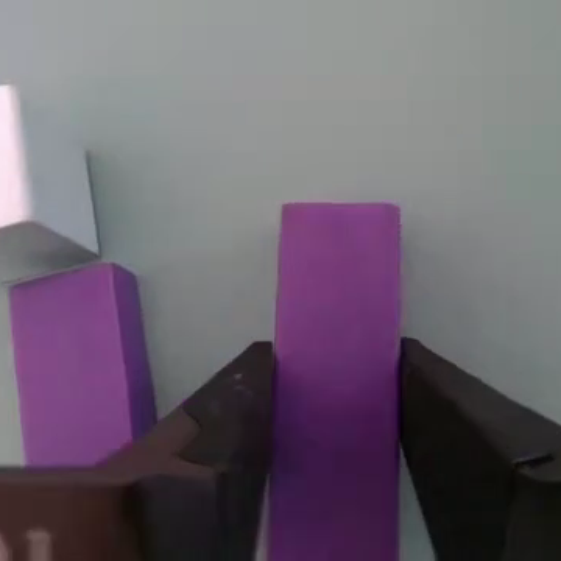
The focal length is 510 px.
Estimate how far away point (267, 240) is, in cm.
10.6
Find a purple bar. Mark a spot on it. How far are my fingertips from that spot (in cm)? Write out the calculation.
Where the fingertips would meet: pixel (333, 373), depth: about 11.0 cm
Purple bar: pixel (335, 462), depth: about 9.1 cm
Forward = object depth - fingertip depth = 9.1 - 11.0 = -1.9 cm
Right of the fingertips: about -0.1 cm
Down from the fingertips: about 1.3 cm
Total distance = sqrt(forward^2 + right^2 + down^2) = sqrt((-1.9)^2 + (-0.1)^2 + 1.3^2) = 2.3 cm
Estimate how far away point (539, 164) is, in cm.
10.2
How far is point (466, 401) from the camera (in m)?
0.076
